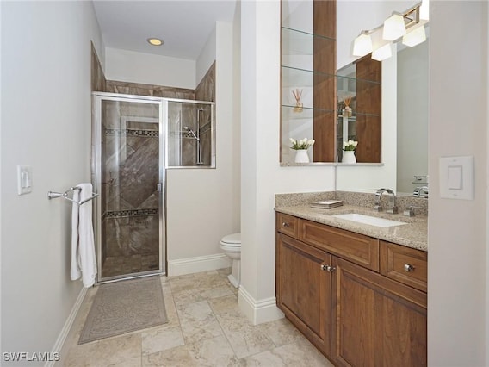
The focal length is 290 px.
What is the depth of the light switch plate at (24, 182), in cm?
121.9
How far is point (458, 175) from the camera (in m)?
0.75
